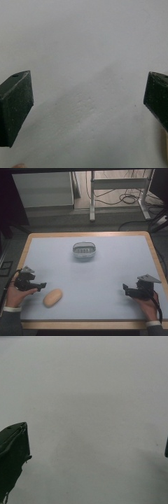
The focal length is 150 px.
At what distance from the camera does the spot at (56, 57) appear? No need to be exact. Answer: 147 millimetres
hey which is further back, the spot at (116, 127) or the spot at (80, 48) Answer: The spot at (80, 48)
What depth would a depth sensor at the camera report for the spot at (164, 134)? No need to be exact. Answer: 135 millimetres
